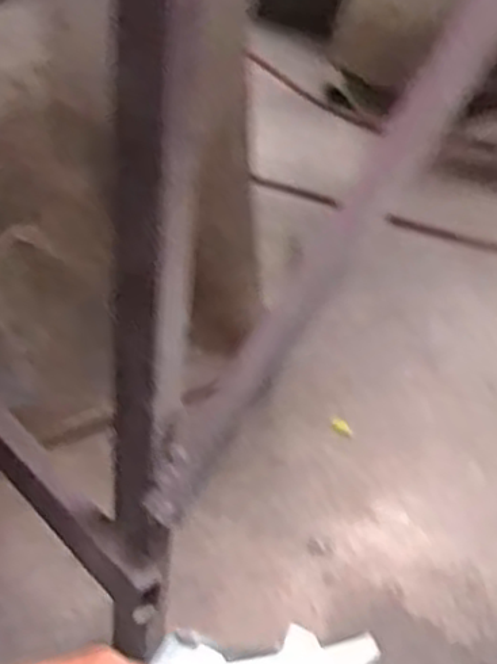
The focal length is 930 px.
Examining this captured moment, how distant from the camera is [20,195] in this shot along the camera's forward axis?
107.9 centimetres

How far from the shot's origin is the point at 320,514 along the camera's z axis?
42.96 inches

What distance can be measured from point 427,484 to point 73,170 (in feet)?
1.88

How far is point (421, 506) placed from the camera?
1.13m

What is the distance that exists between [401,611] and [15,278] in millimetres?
585

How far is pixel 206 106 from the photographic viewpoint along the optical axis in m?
1.00

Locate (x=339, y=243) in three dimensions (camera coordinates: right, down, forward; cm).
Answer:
(14.2, -13.7, 149.6)

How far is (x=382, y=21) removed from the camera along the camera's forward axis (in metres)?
1.94

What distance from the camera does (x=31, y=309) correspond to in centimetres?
112.6

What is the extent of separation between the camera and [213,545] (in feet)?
3.32

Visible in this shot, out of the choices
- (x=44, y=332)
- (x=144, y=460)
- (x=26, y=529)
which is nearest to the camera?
(x=144, y=460)

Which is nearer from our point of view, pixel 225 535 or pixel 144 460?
pixel 144 460

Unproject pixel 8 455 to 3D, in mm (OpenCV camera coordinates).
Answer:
(-219, 112, 827)

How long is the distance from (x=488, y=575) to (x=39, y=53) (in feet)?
2.47

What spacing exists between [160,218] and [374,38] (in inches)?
58.73

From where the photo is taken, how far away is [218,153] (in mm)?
1051

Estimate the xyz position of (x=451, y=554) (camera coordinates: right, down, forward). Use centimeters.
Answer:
(23.6, 25.9, 106.8)

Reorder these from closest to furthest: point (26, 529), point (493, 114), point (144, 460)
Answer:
point (144, 460) → point (26, 529) → point (493, 114)

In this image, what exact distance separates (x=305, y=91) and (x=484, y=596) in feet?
4.09

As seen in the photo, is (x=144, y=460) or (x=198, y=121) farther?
(x=198, y=121)

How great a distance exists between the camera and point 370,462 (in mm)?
1178

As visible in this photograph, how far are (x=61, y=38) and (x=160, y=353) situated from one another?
1.664 ft

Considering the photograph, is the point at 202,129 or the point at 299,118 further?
the point at 299,118
